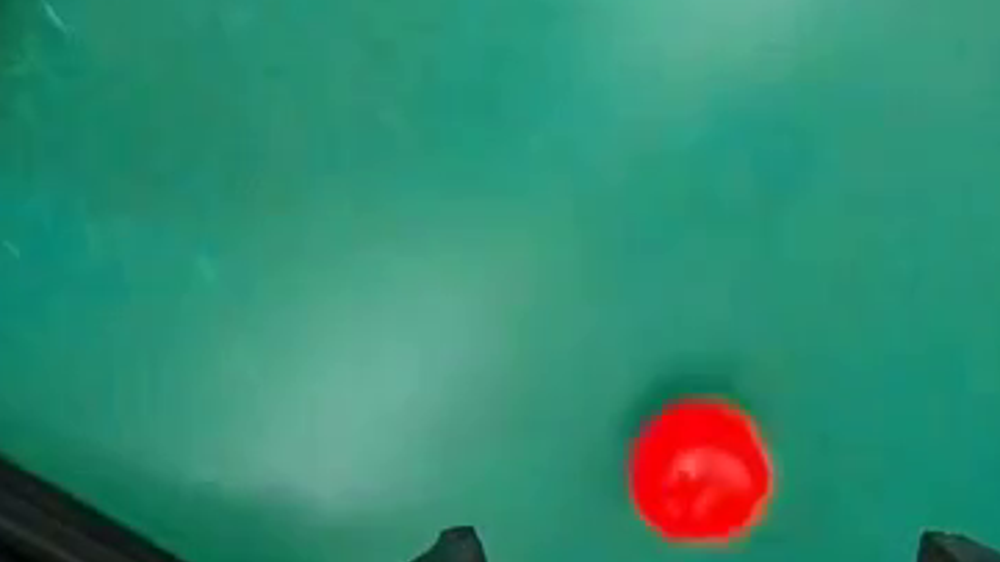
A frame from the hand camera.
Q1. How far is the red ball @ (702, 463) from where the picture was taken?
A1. 199 millimetres

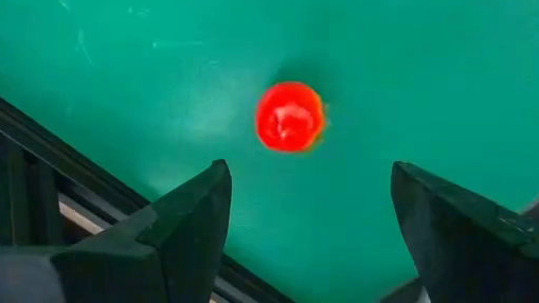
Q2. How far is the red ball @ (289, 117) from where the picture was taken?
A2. 146 millimetres

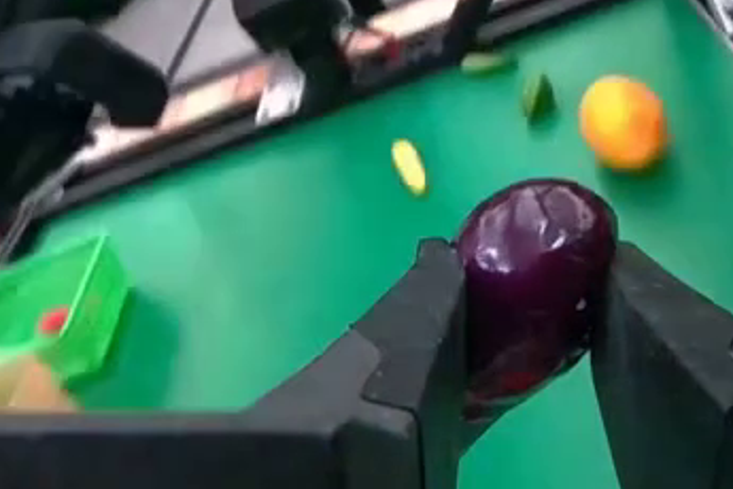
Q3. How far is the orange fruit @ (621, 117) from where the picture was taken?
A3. 462 millimetres

